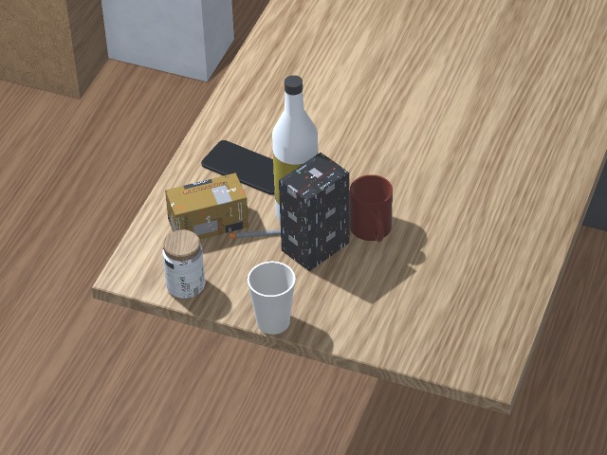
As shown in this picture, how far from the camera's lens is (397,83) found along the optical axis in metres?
3.326

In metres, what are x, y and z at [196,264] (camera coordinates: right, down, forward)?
(-0.175, 0.061, 2.908)

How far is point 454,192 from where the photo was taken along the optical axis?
10.240ft

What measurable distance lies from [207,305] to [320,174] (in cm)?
28.8

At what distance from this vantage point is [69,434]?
373.4cm

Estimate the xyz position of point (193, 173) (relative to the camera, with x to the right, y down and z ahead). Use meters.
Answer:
(-0.197, -0.096, 3.167)

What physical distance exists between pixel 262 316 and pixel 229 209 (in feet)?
0.795

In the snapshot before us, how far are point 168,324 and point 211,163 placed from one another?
0.849 metres

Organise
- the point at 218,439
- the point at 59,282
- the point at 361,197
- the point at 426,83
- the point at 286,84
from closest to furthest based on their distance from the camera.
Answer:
1. the point at 286,84
2. the point at 361,197
3. the point at 426,83
4. the point at 218,439
5. the point at 59,282

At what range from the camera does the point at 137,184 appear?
167.54 inches

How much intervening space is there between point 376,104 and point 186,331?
88.1 centimetres

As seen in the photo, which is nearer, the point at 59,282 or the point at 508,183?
the point at 508,183

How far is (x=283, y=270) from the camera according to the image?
287.2 centimetres

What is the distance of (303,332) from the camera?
290.2cm

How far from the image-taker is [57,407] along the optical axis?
149.06 inches

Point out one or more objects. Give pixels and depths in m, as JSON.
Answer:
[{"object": "jar", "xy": [183, 263], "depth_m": 2.894}, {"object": "box", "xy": [208, 207], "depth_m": 3.004}]

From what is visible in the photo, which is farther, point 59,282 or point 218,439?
point 59,282

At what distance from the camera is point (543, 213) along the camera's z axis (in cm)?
308.1
